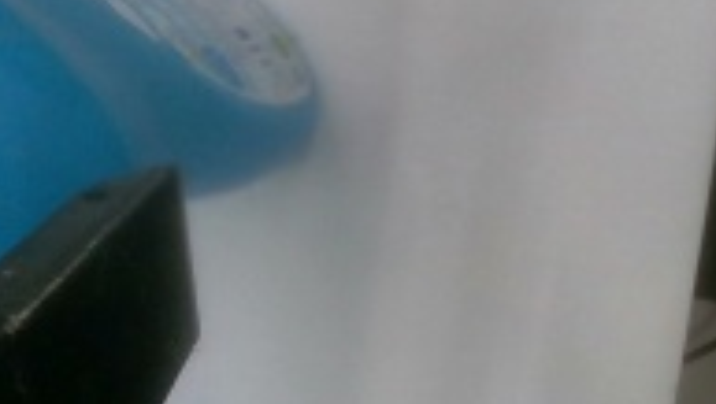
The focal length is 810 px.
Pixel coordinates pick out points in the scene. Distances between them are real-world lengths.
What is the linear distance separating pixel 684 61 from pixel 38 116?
0.209m

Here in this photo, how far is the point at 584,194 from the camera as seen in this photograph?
0.283m

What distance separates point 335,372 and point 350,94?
10.9cm

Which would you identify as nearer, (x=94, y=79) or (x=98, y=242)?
(x=98, y=242)

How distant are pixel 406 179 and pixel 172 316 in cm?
20.1

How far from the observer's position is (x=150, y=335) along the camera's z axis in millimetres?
95

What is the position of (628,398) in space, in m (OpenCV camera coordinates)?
(0.102, 0.074, 0.295)

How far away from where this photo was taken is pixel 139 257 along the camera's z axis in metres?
0.093

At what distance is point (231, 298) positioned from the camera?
321 millimetres

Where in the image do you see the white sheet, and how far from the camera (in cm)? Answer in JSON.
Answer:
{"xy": [510, 20], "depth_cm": 27.7}

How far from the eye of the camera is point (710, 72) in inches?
10.47

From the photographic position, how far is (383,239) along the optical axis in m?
0.303

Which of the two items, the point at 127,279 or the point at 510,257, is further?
the point at 510,257

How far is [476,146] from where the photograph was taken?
288mm

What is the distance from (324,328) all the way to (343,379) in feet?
0.073

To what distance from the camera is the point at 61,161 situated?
151mm

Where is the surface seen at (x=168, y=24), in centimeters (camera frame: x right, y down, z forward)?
(-4.7, -4.5, 20.6)

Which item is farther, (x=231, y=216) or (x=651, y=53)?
(x=231, y=216)
